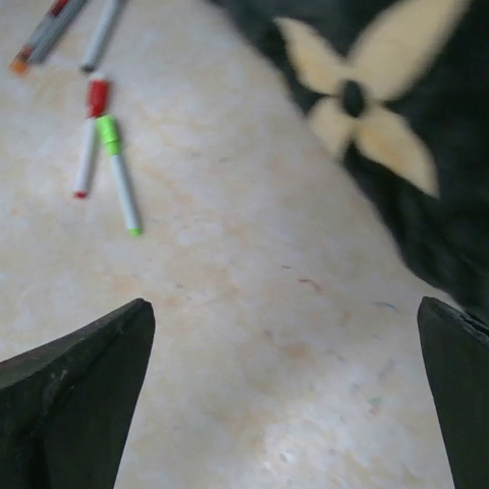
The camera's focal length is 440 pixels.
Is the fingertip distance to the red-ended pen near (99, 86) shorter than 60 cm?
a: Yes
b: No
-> a
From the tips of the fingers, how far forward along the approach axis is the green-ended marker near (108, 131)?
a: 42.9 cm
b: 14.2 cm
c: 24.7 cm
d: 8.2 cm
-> c
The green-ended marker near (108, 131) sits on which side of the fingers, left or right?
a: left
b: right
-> a
